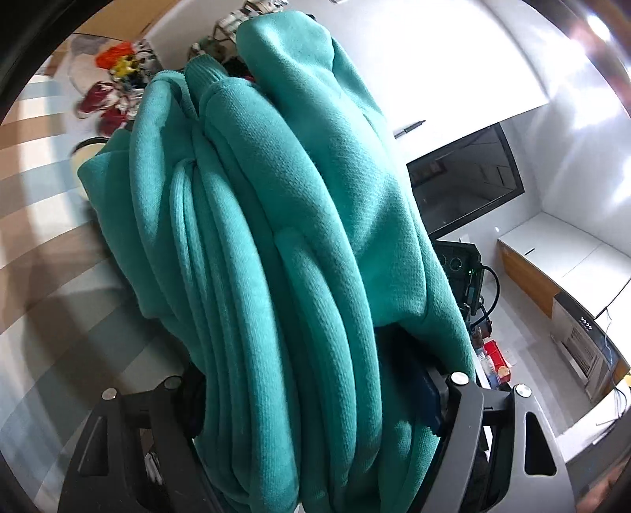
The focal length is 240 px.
The estimated depth of the surface at x=429, y=382 from the camera is 2.9in.
In this image, the depth of the surface at x=168, y=277 is roughly 2.7in.
The distance between the lens and the surface at x=336, y=151 is 2.6in.
The z-distance from the camera to the surface at x=325, y=281 is 2.5in.
distance from the surface at x=429, y=382 to the surface at x=168, y=277 is roughly 3.8in
Looking through the camera, the surface at x=361, y=466 is about 2.8in away.
Along the camera's viewing axis, the surface at x=432, y=308 is 3.0in out.
